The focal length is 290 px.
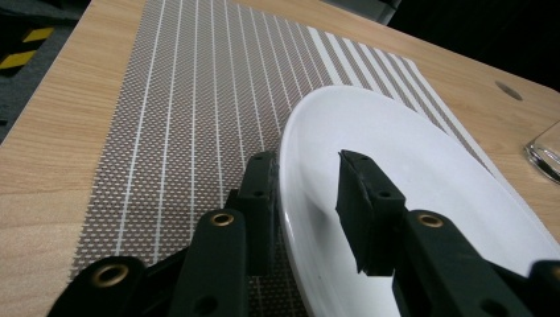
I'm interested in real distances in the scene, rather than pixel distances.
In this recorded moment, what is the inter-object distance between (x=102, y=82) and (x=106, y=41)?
40mm

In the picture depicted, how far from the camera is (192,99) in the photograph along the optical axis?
0.168 meters

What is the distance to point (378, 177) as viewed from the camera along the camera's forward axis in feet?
0.277

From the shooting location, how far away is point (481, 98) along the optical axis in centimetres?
37.8

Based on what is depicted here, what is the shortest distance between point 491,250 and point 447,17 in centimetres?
232.9

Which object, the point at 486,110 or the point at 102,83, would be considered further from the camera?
the point at 486,110

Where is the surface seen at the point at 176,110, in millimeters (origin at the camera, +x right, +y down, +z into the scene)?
(-57, -27, 158)

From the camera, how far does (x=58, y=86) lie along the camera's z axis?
139mm

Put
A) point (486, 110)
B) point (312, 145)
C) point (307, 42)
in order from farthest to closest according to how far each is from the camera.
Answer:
point (486, 110) > point (307, 42) > point (312, 145)

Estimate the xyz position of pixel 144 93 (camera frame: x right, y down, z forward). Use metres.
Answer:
(-0.074, -0.036, 0.157)

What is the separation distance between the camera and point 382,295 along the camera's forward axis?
0.376 ft

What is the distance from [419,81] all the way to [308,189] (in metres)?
0.269

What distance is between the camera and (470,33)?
1962 mm

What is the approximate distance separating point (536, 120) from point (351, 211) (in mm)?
475

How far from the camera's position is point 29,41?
38.85 inches

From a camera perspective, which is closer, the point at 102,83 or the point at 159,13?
the point at 102,83

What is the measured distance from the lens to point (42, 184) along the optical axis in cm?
10.7
